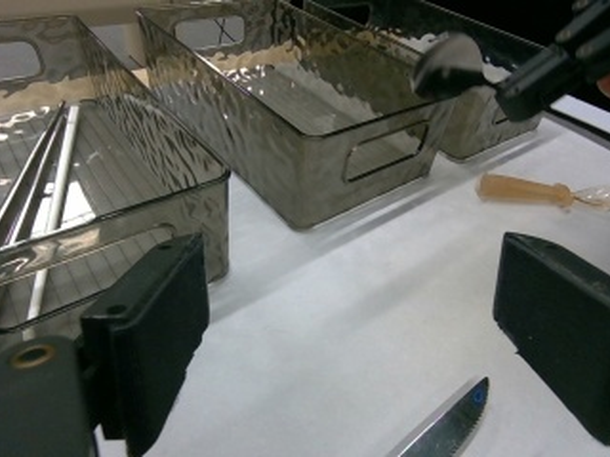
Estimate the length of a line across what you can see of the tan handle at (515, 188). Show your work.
True span ≈ 8.0 cm
Edges: (479, 186), (570, 193)
Span in the image = √((570 − 479)² + (193 − 186)²) = 91 px
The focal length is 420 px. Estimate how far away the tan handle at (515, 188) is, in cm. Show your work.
Depth = focal length × true span ÷ span in the image = 420 × 8.0 ÷ 91 = 36.9 cm
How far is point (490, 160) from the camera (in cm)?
39.6
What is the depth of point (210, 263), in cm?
23.8
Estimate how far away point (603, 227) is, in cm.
33.8
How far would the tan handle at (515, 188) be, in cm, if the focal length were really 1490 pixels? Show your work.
Depth = focal length × true span ÷ span in the image = 1490 × 8.0 ÷ 91 = 131.0 cm
